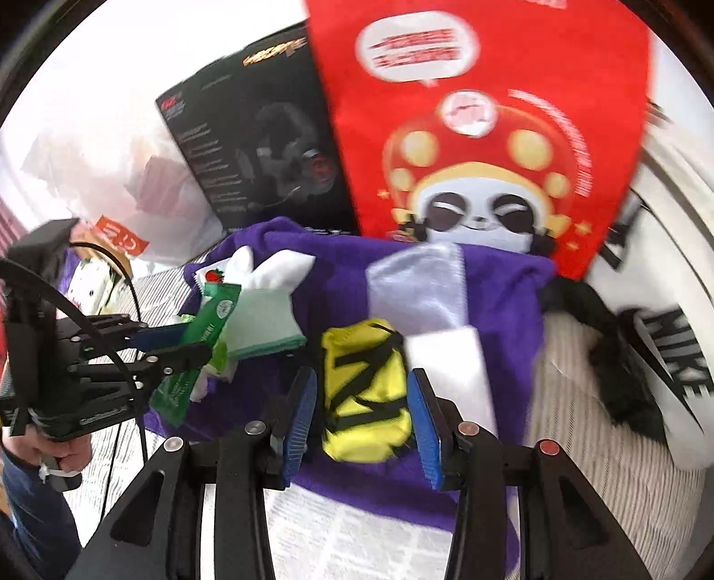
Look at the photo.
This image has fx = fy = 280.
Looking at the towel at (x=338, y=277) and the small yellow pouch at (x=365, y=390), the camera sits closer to the small yellow pouch.
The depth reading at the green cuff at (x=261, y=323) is 23.7cm.
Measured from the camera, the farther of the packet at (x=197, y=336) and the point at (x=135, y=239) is the point at (x=135, y=239).
